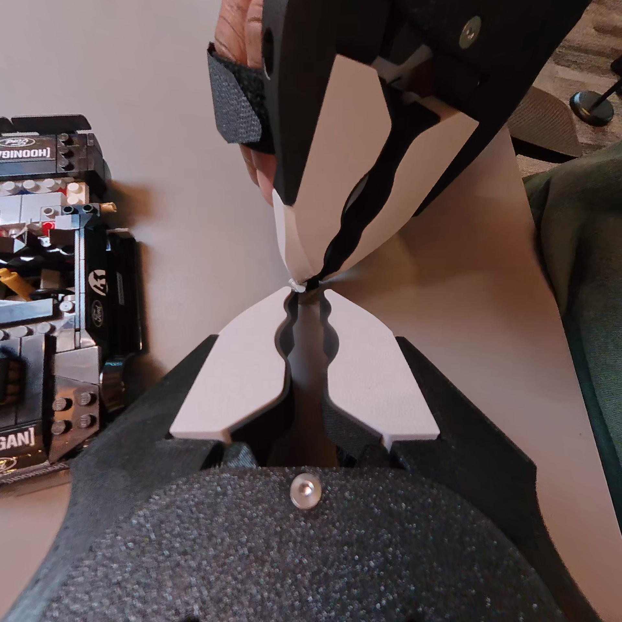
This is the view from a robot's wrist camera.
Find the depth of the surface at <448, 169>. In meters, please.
The surface at <448, 169> sits about 0.106 m away.
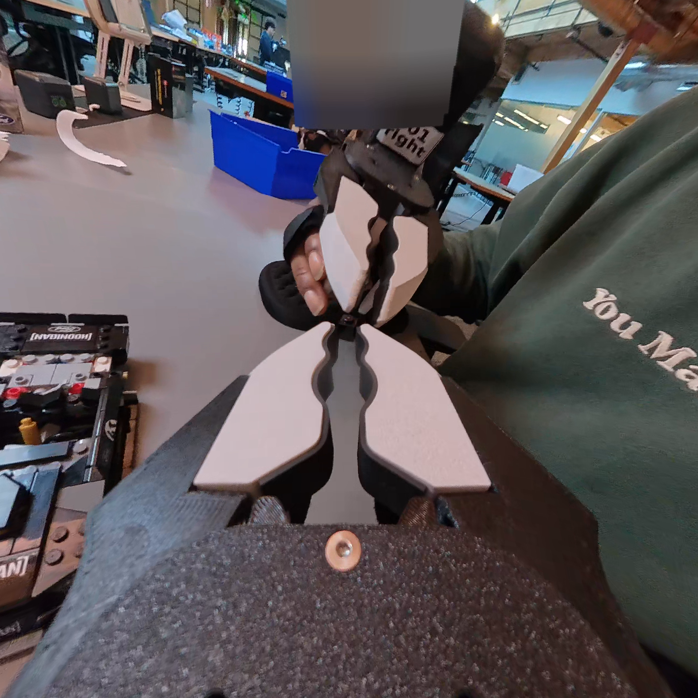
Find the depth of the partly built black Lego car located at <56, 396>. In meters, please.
The partly built black Lego car located at <56, 396> sits about 0.155 m away.
